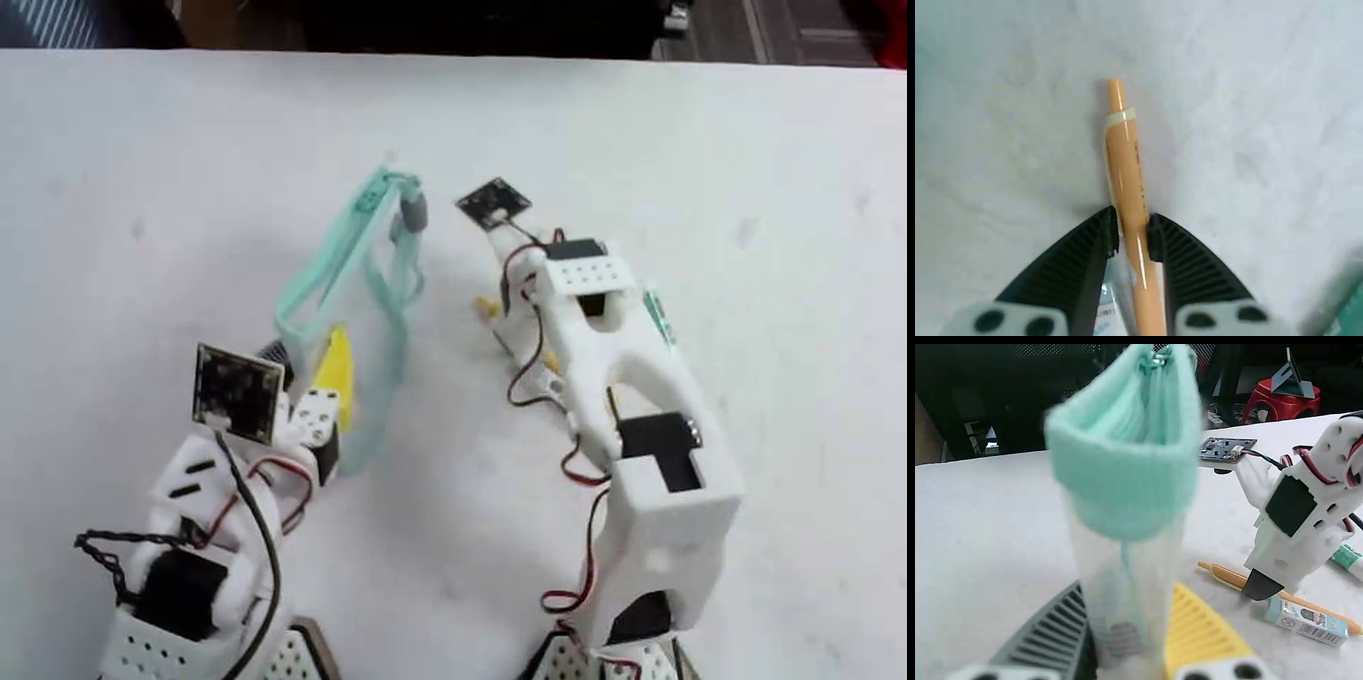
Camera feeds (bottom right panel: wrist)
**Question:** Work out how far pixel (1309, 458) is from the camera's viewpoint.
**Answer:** 18 cm

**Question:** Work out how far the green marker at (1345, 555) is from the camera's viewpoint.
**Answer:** 30 cm

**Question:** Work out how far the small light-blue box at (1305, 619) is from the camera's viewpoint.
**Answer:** 26 cm

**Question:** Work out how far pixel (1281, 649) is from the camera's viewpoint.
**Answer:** 25 cm

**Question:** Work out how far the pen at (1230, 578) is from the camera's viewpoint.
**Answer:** 29 cm

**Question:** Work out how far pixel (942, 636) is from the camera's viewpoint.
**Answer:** 25 cm

